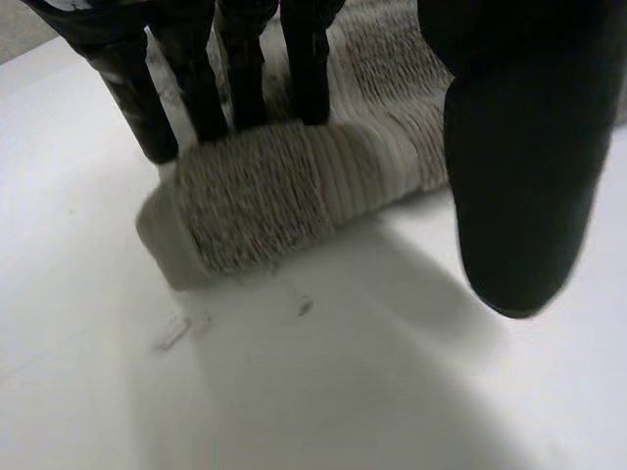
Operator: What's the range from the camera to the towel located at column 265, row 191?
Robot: 14.1 cm
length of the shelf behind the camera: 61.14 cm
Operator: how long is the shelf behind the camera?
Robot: 61.14 cm
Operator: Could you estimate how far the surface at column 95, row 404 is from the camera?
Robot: 13.9 cm
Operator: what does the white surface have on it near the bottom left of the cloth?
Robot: it has a few small dark smudges or scuff marks.
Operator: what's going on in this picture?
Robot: a black robotic hand is pressing a folded grey cloth against a smooth white surface.
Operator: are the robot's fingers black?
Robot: yes, they're black
